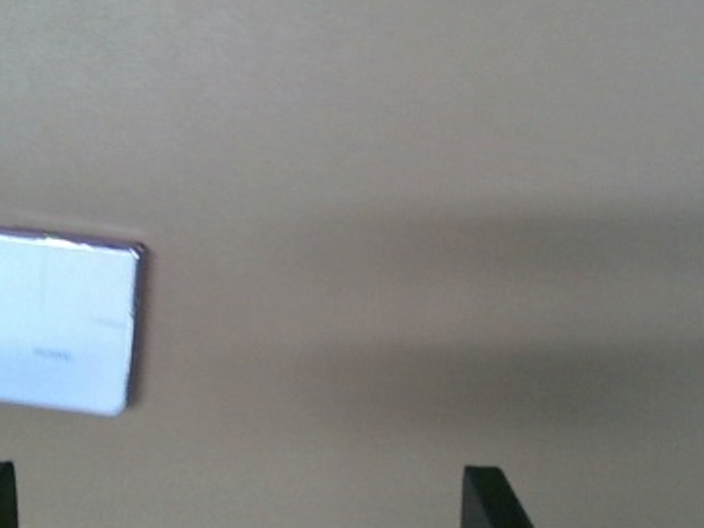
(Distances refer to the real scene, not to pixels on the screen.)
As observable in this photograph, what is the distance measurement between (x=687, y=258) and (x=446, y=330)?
4.67 inches

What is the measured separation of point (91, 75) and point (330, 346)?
178 mm

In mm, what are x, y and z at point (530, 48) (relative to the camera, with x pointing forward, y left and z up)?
(350, -82, 100)

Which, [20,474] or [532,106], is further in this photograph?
[20,474]

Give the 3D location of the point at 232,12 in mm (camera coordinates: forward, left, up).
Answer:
(348, 57, 119)

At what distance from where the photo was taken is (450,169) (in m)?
0.364

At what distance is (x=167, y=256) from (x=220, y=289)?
0.031 metres

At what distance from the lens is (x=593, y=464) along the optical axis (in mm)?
395

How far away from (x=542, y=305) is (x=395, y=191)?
90 mm

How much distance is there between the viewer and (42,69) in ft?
1.165

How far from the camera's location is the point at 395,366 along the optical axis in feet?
1.267

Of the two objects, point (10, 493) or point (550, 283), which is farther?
point (550, 283)

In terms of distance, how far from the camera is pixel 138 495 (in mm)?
405

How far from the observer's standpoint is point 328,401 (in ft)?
1.283

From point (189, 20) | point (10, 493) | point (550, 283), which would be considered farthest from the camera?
point (550, 283)

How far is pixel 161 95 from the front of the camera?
35.8cm

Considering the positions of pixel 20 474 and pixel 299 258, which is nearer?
pixel 299 258

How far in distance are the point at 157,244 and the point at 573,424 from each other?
0.739 ft

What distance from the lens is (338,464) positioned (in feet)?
1.308

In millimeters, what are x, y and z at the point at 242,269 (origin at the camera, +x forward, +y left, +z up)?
(376, 55, -3)

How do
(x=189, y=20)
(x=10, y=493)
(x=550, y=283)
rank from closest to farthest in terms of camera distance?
(x=10, y=493), (x=189, y=20), (x=550, y=283)

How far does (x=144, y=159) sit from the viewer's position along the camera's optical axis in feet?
1.197

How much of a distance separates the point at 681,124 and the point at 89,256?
289 mm
